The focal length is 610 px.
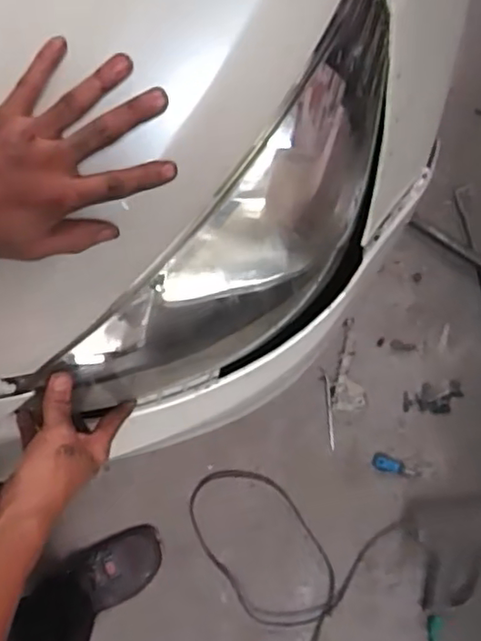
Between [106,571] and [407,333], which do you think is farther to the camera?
[407,333]

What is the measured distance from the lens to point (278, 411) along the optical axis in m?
1.26

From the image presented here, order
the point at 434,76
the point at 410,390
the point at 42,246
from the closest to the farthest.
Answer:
the point at 42,246 < the point at 434,76 < the point at 410,390

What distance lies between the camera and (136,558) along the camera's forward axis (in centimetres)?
116.0

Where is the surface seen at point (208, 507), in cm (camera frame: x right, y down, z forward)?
(-6.4, 37.4, 122.4)

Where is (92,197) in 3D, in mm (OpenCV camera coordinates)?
(-108, -89, 437)

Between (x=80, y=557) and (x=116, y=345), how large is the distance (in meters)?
0.69

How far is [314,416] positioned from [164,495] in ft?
1.12

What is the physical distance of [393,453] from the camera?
1243 millimetres

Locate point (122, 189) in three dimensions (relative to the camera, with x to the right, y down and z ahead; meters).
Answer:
(-0.087, -0.096, 0.442)

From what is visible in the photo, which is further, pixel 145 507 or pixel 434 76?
pixel 145 507

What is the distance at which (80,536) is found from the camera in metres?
1.20

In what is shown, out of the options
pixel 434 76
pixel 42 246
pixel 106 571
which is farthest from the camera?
pixel 106 571

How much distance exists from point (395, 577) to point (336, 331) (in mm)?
489

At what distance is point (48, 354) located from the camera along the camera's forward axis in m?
0.53

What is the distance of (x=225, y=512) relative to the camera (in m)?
1.23

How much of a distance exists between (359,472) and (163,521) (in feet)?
1.33

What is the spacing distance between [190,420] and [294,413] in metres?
0.60

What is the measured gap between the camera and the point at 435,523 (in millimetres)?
1202

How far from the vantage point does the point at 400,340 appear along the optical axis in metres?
1.29

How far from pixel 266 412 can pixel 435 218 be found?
0.56m

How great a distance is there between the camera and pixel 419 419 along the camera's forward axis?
1256 millimetres
